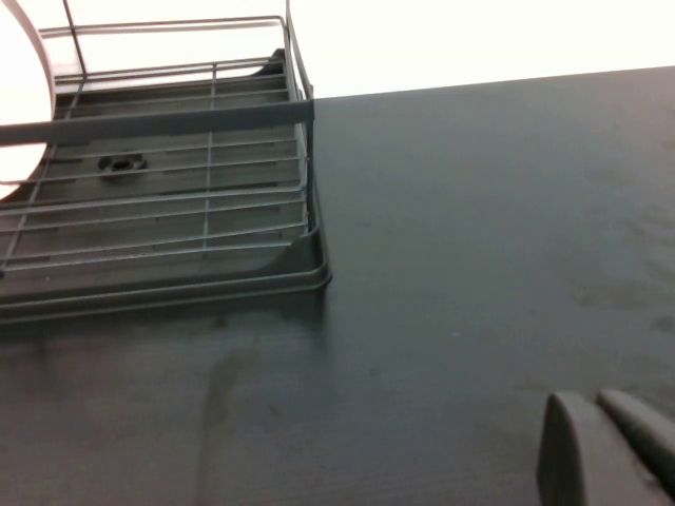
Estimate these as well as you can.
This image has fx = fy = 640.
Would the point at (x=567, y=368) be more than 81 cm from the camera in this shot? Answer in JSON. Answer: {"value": false}
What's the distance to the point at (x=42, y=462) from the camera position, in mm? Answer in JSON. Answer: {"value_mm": 308}
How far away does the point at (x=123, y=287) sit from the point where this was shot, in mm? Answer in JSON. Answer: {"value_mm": 398}
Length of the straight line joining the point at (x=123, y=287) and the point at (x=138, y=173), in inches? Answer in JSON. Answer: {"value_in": 4.7}
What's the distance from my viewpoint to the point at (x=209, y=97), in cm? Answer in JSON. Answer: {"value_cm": 56.6}
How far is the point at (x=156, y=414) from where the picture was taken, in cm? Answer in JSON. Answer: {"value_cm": 32.8}
